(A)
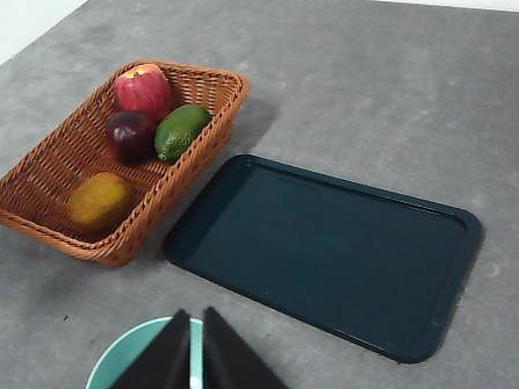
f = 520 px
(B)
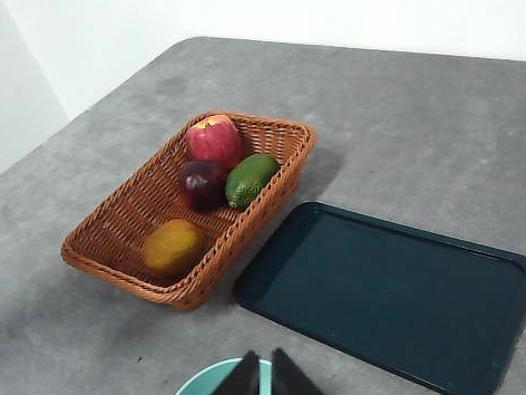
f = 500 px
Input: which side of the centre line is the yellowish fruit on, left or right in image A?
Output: left
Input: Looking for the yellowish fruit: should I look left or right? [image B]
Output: left
